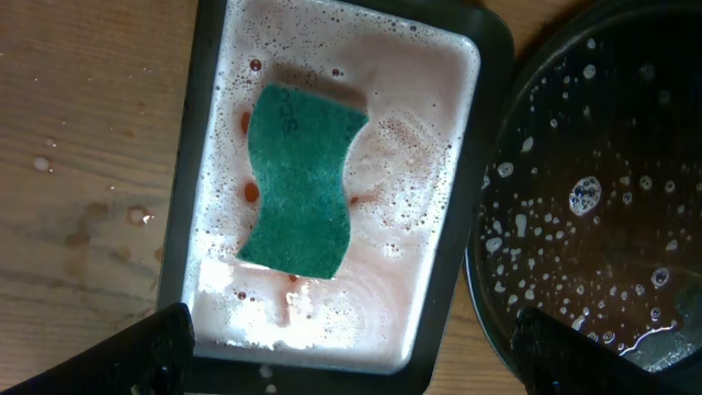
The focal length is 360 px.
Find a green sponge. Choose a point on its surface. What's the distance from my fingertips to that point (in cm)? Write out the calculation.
Where the fingertips would meet: at (349, 324), depth ≈ 9.5 cm
Green sponge: at (303, 127), depth ≈ 22.1 cm
Ahead = object depth - fingertip depth = 22.1 - 9.5 = 12.6 cm
Right of the fingertips ≈ -3.0 cm
Down from the fingertips ≈ -7.8 cm
Distance = √(ahead² + right² + down²) = √(12.6² + (-3.0)² + (-7.8)²) = 15.1 cm
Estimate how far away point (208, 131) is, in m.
0.230
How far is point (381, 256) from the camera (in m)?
0.264
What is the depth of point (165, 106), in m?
0.231
